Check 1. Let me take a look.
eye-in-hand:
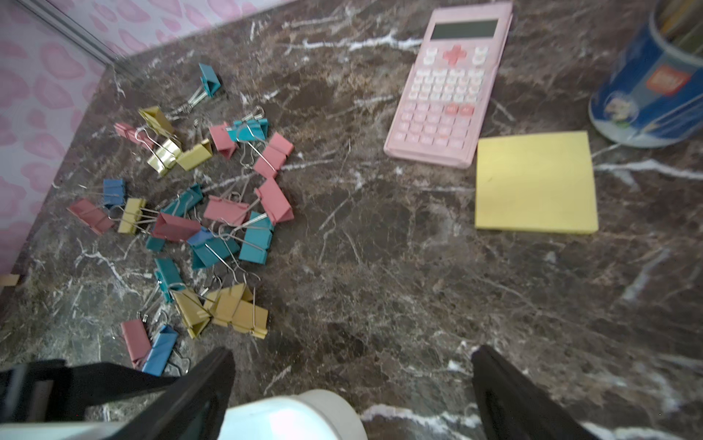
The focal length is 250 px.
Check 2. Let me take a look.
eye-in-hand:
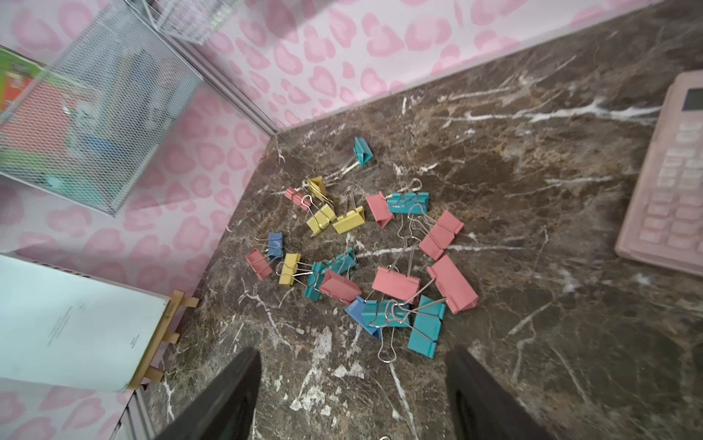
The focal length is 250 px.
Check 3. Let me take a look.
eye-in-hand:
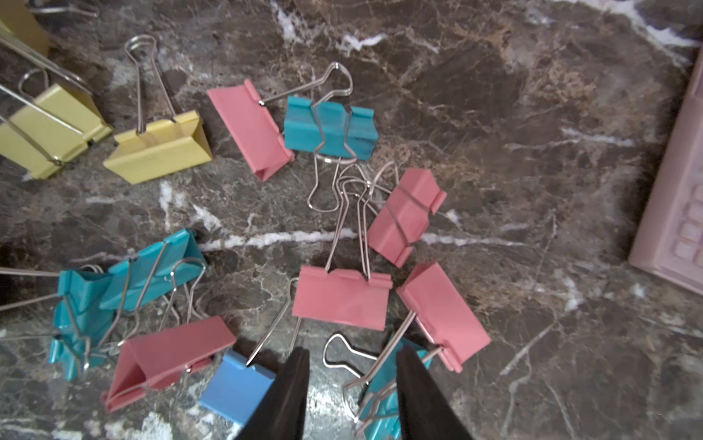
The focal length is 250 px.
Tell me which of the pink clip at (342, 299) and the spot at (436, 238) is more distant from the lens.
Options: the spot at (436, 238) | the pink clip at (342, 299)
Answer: the spot at (436, 238)
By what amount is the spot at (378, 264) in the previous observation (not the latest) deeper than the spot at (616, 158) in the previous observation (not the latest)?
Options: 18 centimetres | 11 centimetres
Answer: 11 centimetres
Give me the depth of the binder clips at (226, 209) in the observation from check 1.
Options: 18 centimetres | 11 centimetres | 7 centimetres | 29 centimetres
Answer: 29 centimetres
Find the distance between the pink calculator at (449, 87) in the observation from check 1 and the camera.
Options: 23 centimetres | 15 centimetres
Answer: 23 centimetres
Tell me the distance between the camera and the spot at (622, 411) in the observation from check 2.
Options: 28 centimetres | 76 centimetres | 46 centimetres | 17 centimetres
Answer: 17 centimetres
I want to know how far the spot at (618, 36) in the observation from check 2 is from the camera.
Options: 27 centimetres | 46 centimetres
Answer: 27 centimetres
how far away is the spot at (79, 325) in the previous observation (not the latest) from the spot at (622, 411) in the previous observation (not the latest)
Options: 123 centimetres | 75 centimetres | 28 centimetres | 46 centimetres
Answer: 75 centimetres
